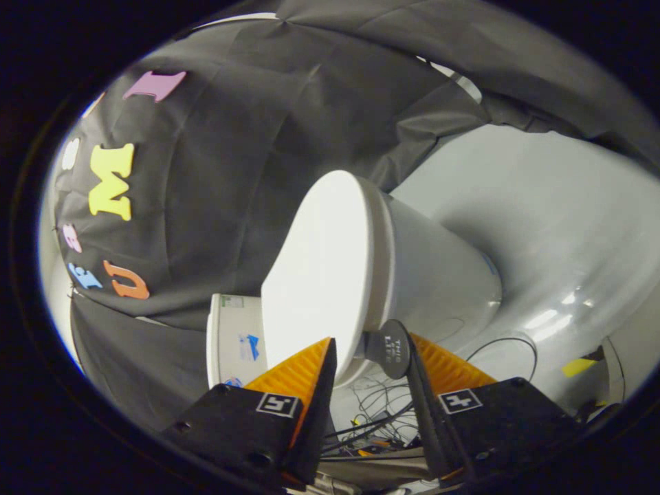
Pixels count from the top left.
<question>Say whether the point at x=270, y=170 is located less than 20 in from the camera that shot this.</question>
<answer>no</answer>
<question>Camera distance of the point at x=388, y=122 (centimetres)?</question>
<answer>73.0 cm</answer>
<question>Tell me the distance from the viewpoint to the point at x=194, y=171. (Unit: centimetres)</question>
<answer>73.7 cm</answer>
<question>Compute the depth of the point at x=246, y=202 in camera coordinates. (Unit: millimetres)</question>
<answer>924 mm</answer>
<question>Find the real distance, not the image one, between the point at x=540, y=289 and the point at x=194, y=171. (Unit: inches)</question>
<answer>47.7 in</answer>
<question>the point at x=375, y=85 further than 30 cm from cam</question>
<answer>yes</answer>
